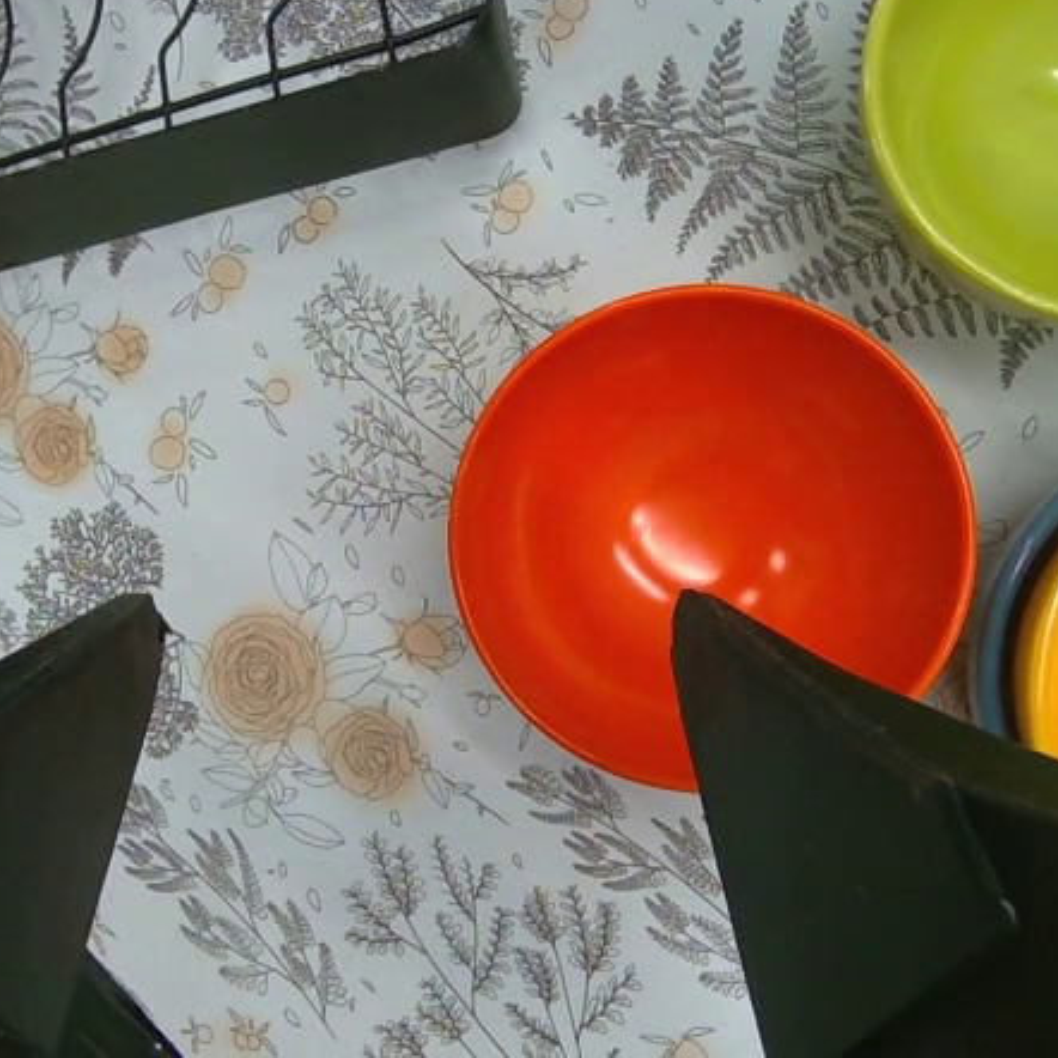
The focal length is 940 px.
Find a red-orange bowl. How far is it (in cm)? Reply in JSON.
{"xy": [712, 436], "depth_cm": 23.4}
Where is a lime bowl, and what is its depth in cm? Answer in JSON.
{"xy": [1025, 58], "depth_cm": 21.9}
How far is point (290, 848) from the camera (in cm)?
28.7
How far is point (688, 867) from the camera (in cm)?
25.8
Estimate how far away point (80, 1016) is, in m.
0.30
